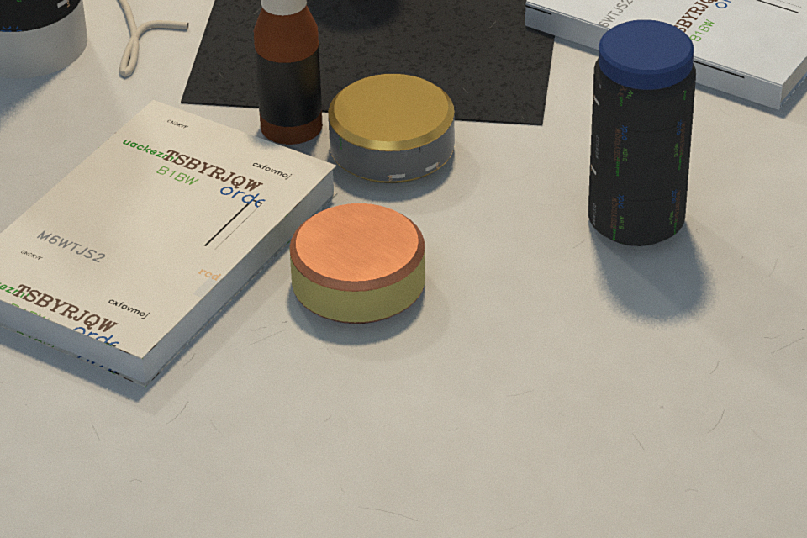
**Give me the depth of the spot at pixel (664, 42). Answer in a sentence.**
The image puts the spot at pixel (664, 42) at a depth of 145 cm.

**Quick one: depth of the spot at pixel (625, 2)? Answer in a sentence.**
From the viewpoint of this photo, the spot at pixel (625, 2) is 170 cm away.

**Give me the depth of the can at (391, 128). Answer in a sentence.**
From where the picture was taken, the can at (391, 128) is about 156 cm away.

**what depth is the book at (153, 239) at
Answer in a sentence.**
The book at (153, 239) lies at roughly 150 cm from the camera.

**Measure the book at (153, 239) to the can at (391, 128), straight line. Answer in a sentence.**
Going straight from the book at (153, 239) to the can at (391, 128) covers 18 cm.

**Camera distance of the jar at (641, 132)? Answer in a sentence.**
The camera is separated from the jar at (641, 132) by 146 cm.

